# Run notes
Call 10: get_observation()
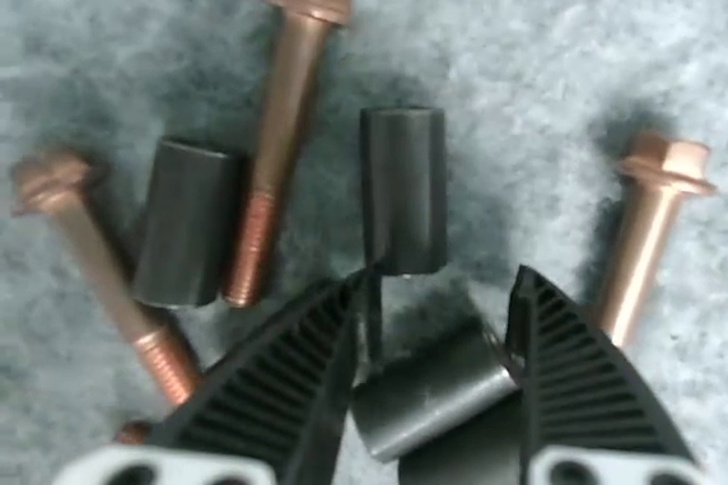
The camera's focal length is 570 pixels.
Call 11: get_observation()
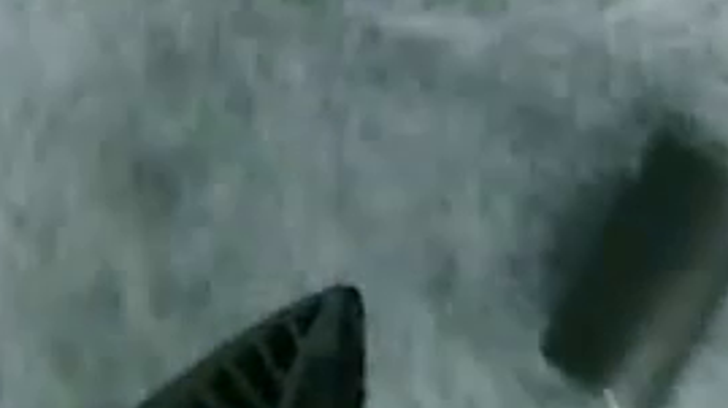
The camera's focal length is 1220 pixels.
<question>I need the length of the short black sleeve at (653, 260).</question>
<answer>0.034 meters.</answer>
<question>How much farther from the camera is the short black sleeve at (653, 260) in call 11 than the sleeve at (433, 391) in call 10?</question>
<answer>0.036 meters.</answer>
